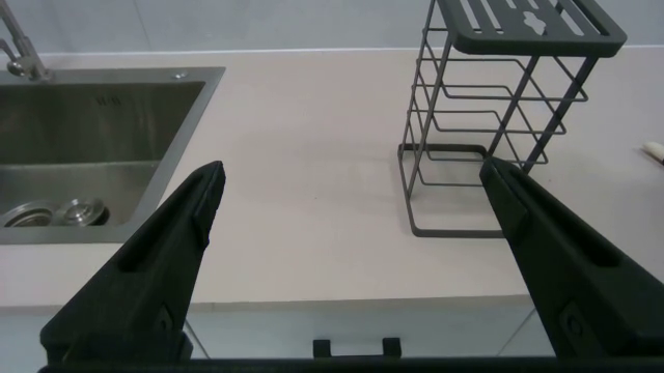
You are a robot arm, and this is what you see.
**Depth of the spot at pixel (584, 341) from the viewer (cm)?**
8 centimeters.

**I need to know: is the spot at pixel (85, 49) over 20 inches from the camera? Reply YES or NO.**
YES.

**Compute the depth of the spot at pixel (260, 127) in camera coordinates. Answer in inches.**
19 inches.

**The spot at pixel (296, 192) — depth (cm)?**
39 centimeters.

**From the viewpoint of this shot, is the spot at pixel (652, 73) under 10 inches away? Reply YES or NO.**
NO.

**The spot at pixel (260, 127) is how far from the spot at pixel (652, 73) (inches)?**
28 inches.

